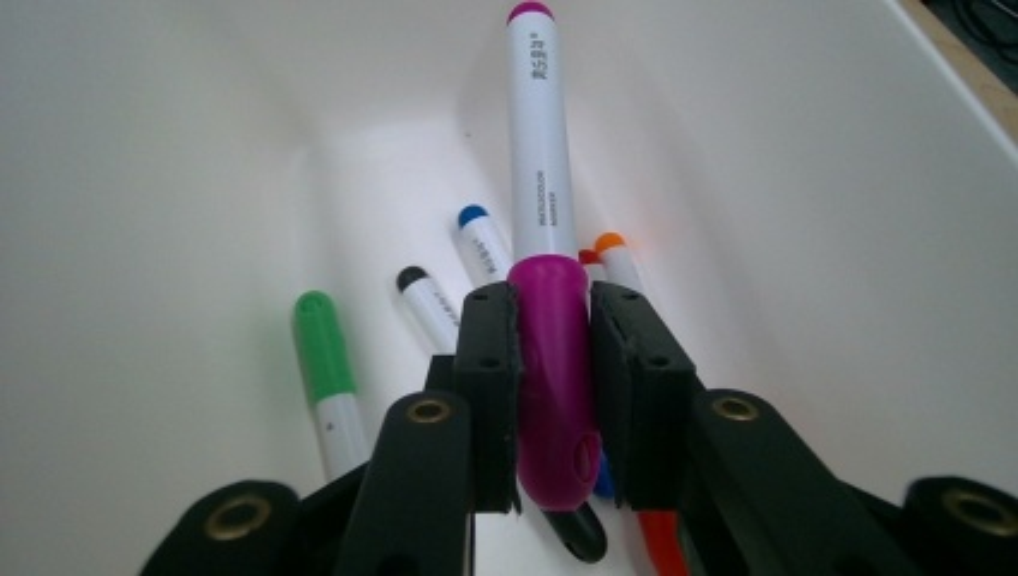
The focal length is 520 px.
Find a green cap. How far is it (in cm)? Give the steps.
Pixel: (320, 337)
Opposite edges: (308, 294), (333, 394)
Apparent span = sqrt((333 - 308)^2 + (394 - 294)^2) = 103 px
True span: about 4.2 cm
Depth = focal length * true span / apparent span = 520 * 4.2 / 103 = 21.2 cm
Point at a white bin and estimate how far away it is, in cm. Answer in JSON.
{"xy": [253, 145], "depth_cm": 22.3}
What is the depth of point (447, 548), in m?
0.05
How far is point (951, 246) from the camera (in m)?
0.12
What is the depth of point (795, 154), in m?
0.15
